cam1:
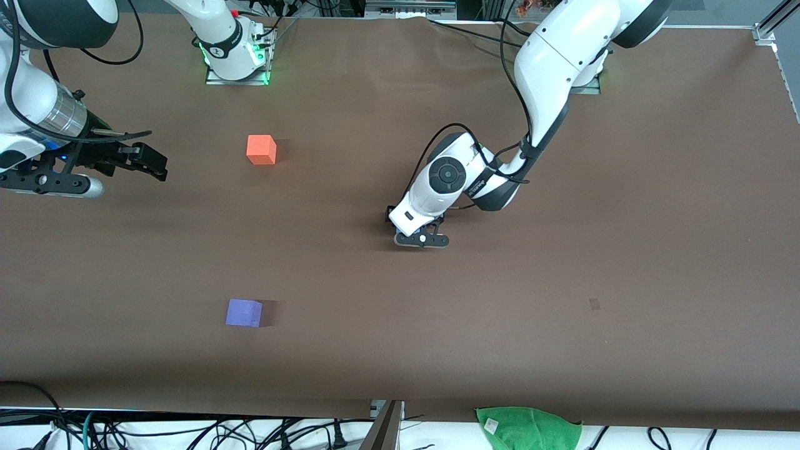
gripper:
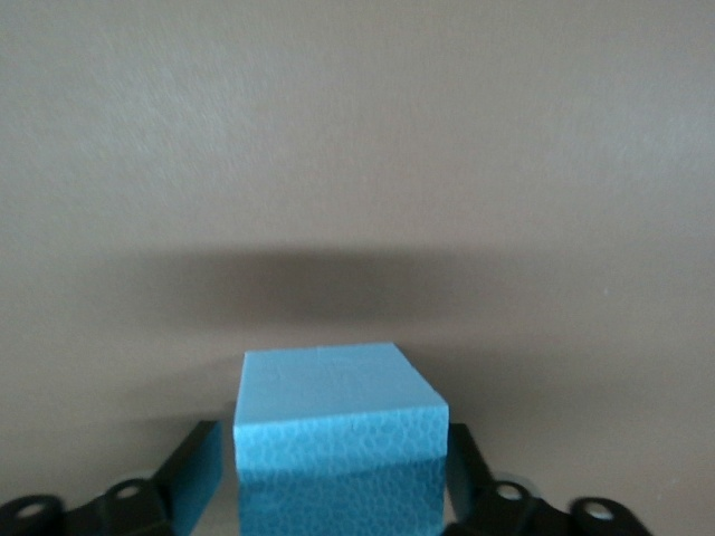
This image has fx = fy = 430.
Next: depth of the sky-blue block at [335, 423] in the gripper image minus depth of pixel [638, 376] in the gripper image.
About -0.090 m
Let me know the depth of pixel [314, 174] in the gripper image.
About 0.160 m
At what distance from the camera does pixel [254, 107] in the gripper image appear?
About 0.151 m
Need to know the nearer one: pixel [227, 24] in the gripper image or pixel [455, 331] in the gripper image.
Pixel [227, 24] in the gripper image
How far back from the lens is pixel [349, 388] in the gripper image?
About 0.139 m
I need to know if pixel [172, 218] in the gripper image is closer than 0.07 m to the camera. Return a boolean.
False
